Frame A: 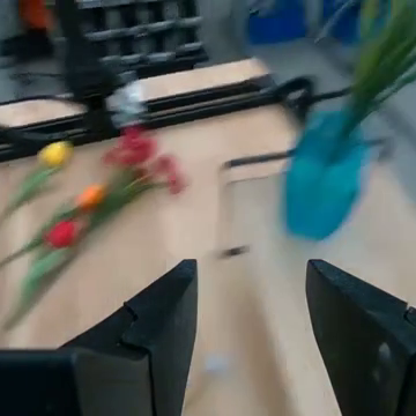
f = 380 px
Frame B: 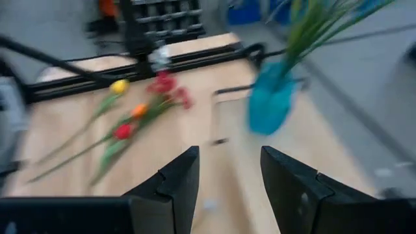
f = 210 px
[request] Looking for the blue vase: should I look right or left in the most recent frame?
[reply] right
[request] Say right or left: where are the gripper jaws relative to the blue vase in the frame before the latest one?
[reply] left
